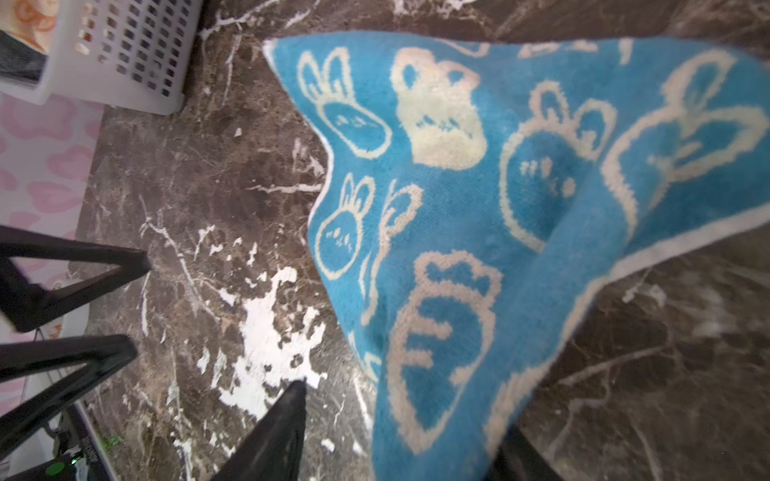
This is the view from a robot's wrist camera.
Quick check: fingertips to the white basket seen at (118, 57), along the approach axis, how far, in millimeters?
238 millimeters
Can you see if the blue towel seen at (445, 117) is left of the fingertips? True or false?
false
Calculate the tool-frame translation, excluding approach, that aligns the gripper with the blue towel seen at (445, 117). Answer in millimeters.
right by 27 millimeters, up by 80 millimeters
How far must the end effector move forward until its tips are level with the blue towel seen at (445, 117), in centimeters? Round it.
6 centimeters
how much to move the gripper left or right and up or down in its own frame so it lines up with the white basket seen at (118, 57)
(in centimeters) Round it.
left by 24 centimeters, up by 12 centimeters
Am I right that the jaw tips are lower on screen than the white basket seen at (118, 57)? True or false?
true
